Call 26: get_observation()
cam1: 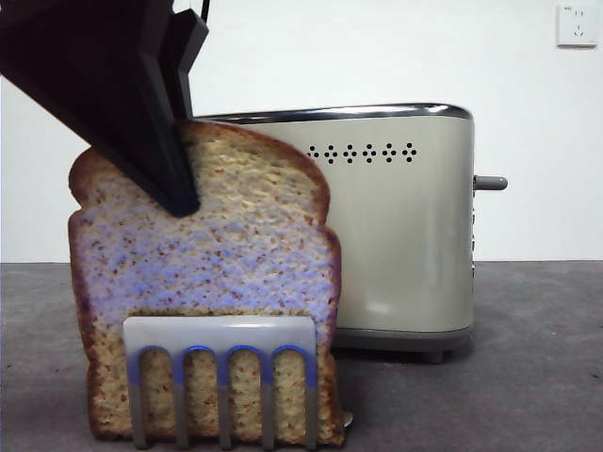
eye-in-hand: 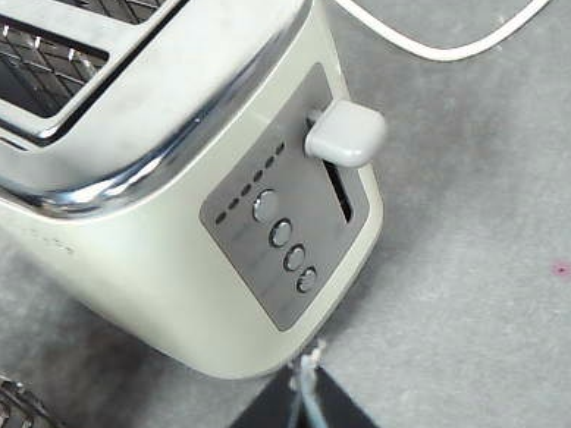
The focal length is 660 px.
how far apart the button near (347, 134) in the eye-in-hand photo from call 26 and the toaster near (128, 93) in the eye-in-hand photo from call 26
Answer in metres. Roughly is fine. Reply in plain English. The estimated distance from the toaster near (128, 93) in the eye-in-hand photo from call 26 to the button near (347, 134) in the eye-in-hand photo from call 26 is 0.08 meters.
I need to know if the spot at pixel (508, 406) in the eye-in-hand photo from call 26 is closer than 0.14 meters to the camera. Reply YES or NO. NO
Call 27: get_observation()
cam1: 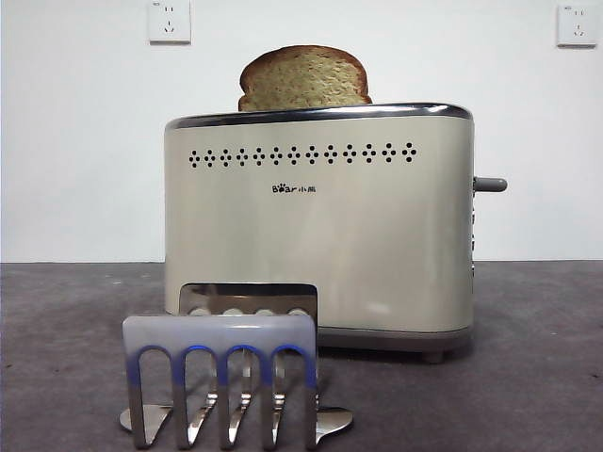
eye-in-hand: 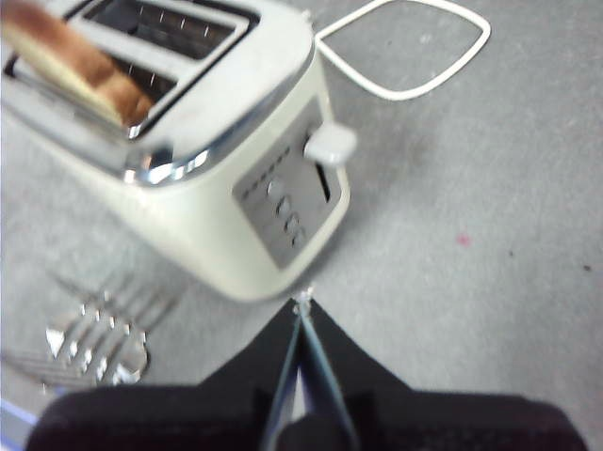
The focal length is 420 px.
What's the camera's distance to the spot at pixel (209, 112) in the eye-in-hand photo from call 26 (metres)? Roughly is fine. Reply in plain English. The picture puts the spot at pixel (209, 112) in the eye-in-hand photo from call 26 at a depth of 0.24 meters.
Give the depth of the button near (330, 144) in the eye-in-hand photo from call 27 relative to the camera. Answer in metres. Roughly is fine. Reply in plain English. The estimated depth of the button near (330, 144) in the eye-in-hand photo from call 27 from the camera is 0.26 meters.
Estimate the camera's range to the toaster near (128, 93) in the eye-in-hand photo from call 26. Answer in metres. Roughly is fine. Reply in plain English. The distance from the camera to the toaster near (128, 93) in the eye-in-hand photo from call 26 is 0.25 meters.
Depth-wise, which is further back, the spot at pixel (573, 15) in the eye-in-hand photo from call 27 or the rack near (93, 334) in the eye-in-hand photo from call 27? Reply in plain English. As for the spot at pixel (573, 15) in the eye-in-hand photo from call 27 and the rack near (93, 334) in the eye-in-hand photo from call 27, the farther away is the spot at pixel (573, 15) in the eye-in-hand photo from call 27.
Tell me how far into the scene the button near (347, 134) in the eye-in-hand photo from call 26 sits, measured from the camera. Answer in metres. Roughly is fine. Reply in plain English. The distance between the lens and the button near (347, 134) in the eye-in-hand photo from call 26 is 0.26 meters.
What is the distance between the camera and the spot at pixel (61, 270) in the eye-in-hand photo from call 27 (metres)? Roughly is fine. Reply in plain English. The camera depth at the spot at pixel (61, 270) in the eye-in-hand photo from call 27 is 0.43 meters.
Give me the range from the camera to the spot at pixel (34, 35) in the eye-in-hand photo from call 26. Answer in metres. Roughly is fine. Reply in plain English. The spot at pixel (34, 35) in the eye-in-hand photo from call 26 has a depth from the camera of 0.30 meters.
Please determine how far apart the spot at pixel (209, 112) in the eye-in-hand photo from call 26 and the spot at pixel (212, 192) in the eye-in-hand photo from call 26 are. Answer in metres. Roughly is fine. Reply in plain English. A straight line from the spot at pixel (209, 112) in the eye-in-hand photo from call 26 to the spot at pixel (212, 192) in the eye-in-hand photo from call 26 would be 0.03 meters long.
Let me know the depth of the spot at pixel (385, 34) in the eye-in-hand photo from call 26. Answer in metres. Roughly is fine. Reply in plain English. Relative to the camera, the spot at pixel (385, 34) in the eye-in-hand photo from call 26 sits at a depth of 0.48 meters.
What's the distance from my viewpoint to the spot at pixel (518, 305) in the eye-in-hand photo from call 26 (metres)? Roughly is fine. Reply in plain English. The camera sees the spot at pixel (518, 305) in the eye-in-hand photo from call 26 at a depth of 0.34 meters.
